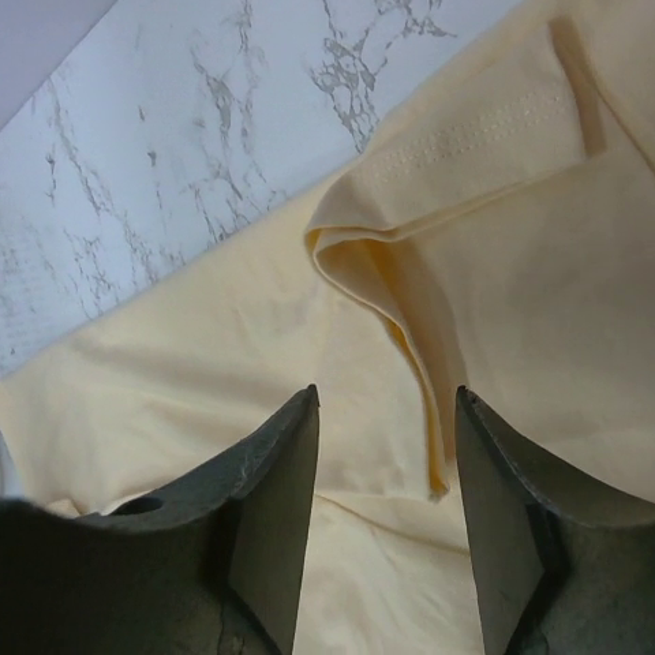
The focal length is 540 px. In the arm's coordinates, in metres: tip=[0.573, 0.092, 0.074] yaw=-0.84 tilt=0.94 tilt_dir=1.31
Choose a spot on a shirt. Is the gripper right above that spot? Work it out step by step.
Shirt: pixel (410, 343)
Spot straight below the gripper: (478, 370)
Error right in the image ~ -0.020 m
Error up in the image ~ 0.010 m
Image right, in the arm's axes = (cos(yaw), sin(yaw)) = (cos(-0.84), sin(-0.84)) = (0.667, -0.745)
Image up, in the arm's axes = (-sin(yaw), cos(yaw)) = (0.745, 0.667)
Move = error right * image right + error up * image up = -0.020 * (0.667, -0.745) + 0.010 * (0.745, 0.667) = (-0.006, 0.022) m
Goal = tip + move = (0.573, 0.092) + (-0.006, 0.022) = (0.567, 0.114) m
Length of the move = sqrt((-0.006)**2 + 0.022**2) = 0.023 m
Lined up (within 0.02 m)? 0.023 >= 0.02, so no
